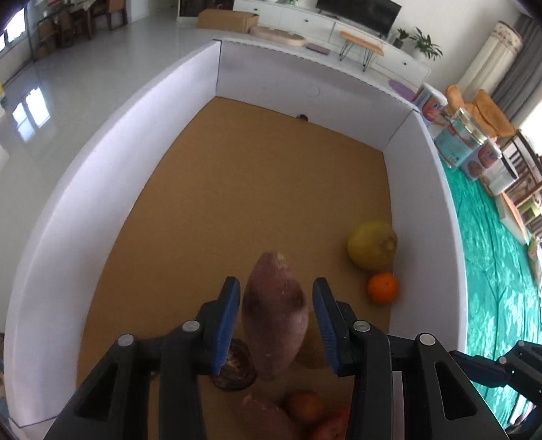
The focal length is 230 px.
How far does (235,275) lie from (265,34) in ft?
8.116

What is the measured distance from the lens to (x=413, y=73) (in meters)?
1.754

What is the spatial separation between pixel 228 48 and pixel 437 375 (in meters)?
0.348

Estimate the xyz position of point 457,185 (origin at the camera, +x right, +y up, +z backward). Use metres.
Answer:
(0.395, 0.077, -0.354)

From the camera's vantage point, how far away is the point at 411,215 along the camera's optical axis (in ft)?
0.693

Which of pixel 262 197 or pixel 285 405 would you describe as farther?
pixel 262 197

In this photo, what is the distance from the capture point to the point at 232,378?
0.128m

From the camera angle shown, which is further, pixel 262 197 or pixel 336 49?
pixel 336 49

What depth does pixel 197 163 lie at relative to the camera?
0.759 feet

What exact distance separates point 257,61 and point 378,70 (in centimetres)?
255.5

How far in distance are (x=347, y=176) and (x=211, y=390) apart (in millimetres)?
272

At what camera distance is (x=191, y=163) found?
0.756 ft

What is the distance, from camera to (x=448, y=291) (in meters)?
0.129

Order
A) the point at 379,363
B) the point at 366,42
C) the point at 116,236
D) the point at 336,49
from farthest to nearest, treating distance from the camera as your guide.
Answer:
1. the point at 336,49
2. the point at 366,42
3. the point at 116,236
4. the point at 379,363

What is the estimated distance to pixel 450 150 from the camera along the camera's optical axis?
0.340 m

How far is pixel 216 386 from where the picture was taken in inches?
4.96

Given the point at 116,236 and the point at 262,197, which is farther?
the point at 262,197

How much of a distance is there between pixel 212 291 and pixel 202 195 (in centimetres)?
9.4

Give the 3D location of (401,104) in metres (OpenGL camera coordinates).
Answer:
(0.175, 0.157, -0.237)

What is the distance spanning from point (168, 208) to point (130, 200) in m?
0.042

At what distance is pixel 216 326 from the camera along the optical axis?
79 millimetres

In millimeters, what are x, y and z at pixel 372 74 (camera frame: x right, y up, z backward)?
(1060, 1537, -1833)

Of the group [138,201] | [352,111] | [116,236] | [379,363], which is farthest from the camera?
[352,111]
